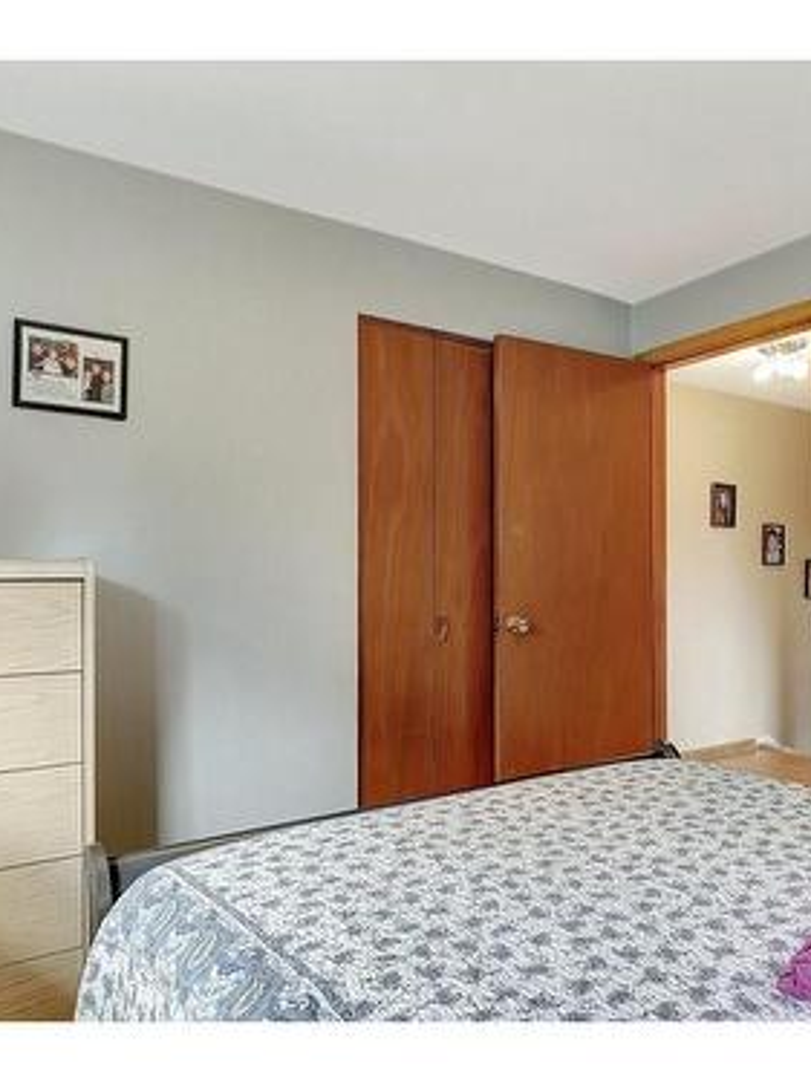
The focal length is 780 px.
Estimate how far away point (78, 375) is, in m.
2.154
